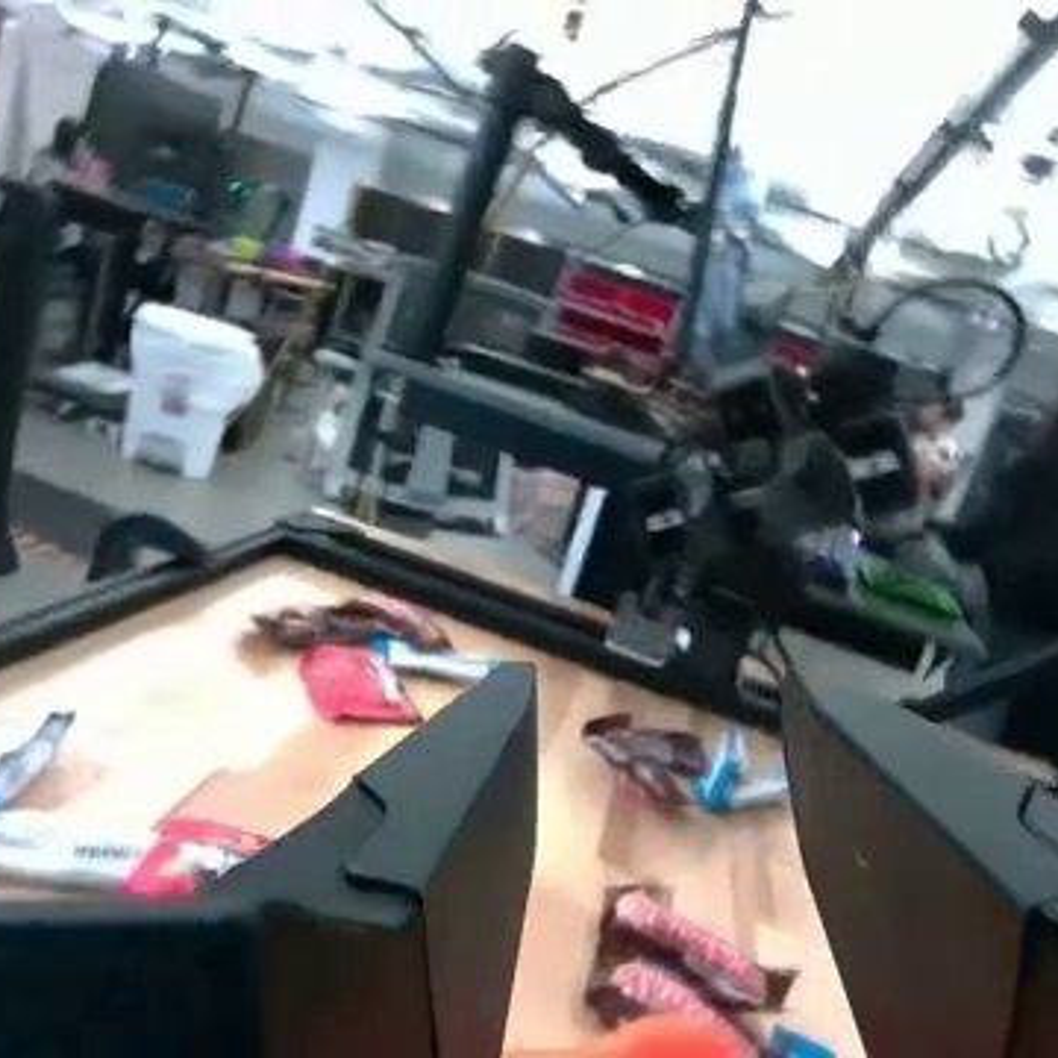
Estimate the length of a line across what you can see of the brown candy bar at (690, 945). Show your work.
Physical span ≈ 8.5 cm
Edge pixels: (606, 901), (785, 996)
Apparent span = sqrt((785 - 606)^2 + (996 - 901)^2) = 203 px
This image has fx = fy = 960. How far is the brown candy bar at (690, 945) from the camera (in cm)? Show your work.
Distance = focal length * physical span / apparent span = 960 * 8.5 / 203 = 40.2 cm
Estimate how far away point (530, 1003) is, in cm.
37.6
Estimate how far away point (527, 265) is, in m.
4.035
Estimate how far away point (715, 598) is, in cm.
74.7
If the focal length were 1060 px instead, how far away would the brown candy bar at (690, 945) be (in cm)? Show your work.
Distance = focal length * physical span / apparent span = 1060 * 8.5 / 203 = 44.4 cm
